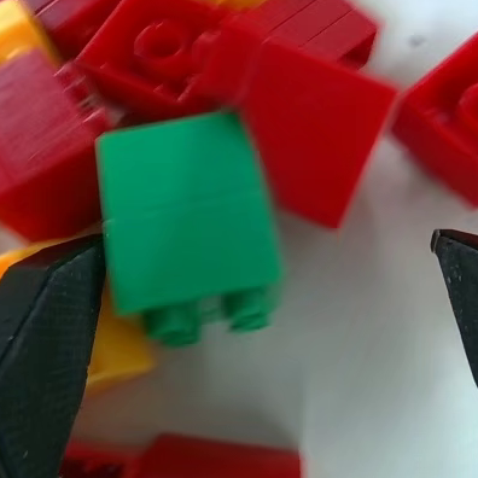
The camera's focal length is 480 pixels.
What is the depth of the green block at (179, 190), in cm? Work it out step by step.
Real size: about 3.6 cm
Edges: (167, 122), (201, 300)
Size in the image = sqrt((201 - 167)^2 + (300 - 122)^2) = 181 px
Depth = focal length * real size / size in the image = 480 * 3.6 / 181 = 9.5 cm
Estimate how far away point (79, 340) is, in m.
0.079
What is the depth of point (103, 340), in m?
0.099
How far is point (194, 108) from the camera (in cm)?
10.8
